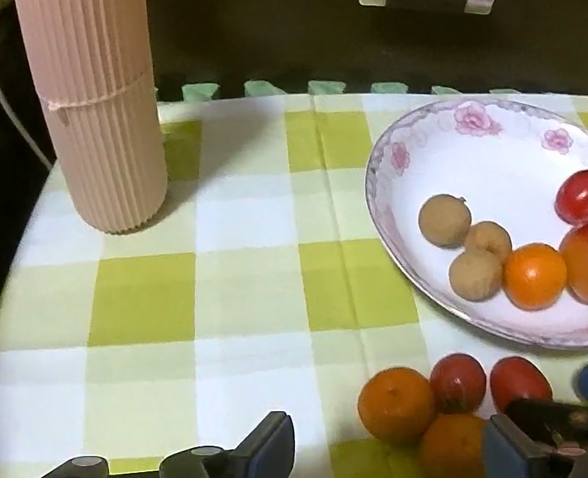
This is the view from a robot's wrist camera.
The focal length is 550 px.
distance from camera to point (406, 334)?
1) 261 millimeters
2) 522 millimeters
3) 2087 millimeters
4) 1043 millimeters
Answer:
1
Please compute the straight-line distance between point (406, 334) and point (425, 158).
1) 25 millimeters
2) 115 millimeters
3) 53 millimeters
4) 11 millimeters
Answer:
2
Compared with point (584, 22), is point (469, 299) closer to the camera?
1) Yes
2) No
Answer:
1
